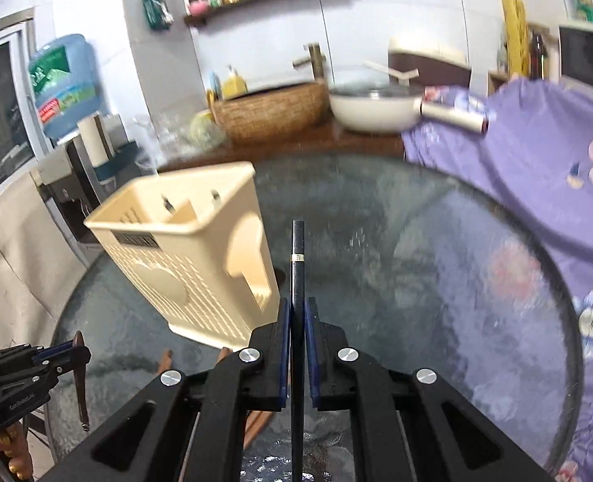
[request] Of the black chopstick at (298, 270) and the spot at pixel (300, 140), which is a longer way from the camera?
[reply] the spot at pixel (300, 140)
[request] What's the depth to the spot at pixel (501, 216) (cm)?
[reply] around 30.1 centimeters
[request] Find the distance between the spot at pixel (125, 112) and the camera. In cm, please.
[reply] around 71.1 centimeters
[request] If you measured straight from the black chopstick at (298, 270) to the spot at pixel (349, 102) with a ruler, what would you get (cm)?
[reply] around 59.5 centimeters
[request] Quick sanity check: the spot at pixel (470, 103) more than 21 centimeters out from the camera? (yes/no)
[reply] yes
